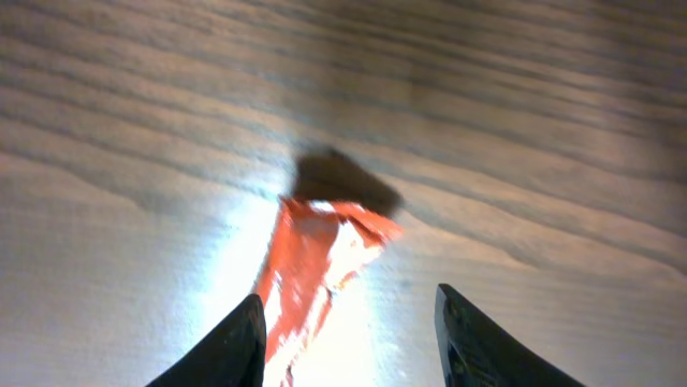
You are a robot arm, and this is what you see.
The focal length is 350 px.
[request] For alignment with the red packet at (x=333, y=235), what lateral step should the arm take? (Unit: m) Tell me briefly.
[reply] Roughly 0.003 metres to the left.
[request] How far must the jaws travel forward to reach the level of the red packet at (x=333, y=235)? (Unit: m) Tell me briefly.
[reply] 0.057 metres or so.
